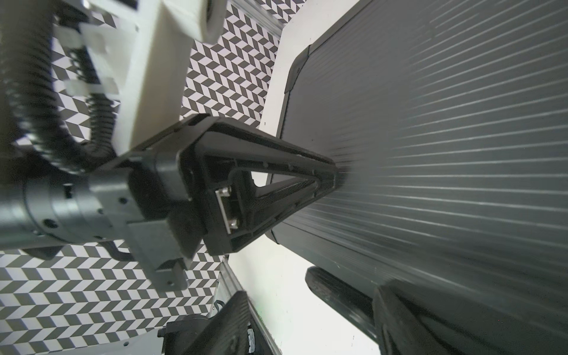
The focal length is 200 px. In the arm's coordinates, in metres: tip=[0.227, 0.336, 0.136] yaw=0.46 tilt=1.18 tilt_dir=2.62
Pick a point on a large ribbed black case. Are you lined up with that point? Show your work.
Large ribbed black case: pixel (427, 93)
Going straight down, the gripper lands at: (351, 291)
Error right in the image ≈ 0.067 m
Error up in the image ≈ 0.090 m
Image right, in the arm's axes = (cos(yaw), sin(yaw)) = (cos(0.46), sin(0.46)) = (0.896, 0.444)
Image up, in the arm's axes = (-sin(yaw), cos(yaw)) = (-0.444, 0.896)
Move = error right · image right + error up · image up = 0.067 · (0.896, 0.444) + 0.090 · (-0.444, 0.896) = (0.020, 0.110) m
Target = tip + move = (0.227, 0.336) + (0.020, 0.110) = (0.247, 0.446) m
Length of the move = √(0.020² + 0.110²) = 0.112 m
Lined up (within 0.02 m)? 0.112 ≥ 0.02, so no
